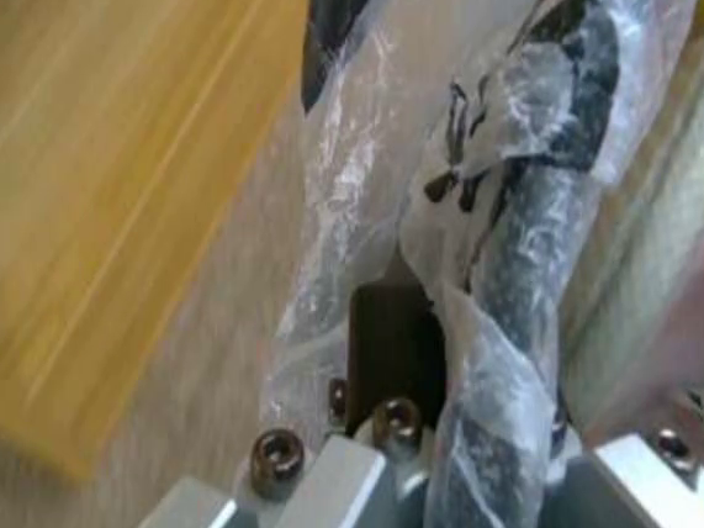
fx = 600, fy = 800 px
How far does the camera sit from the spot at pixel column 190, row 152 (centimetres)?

45.1 centimetres, roughly.

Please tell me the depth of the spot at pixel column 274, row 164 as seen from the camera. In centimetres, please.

Close to 53.0 centimetres.

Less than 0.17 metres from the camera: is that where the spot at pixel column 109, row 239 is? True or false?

False.

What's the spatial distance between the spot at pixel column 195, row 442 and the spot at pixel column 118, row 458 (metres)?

That's roughly 0.055 metres.

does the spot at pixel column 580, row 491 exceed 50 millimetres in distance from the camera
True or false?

True.

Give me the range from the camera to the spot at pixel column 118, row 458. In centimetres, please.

43.4 centimetres from the camera.

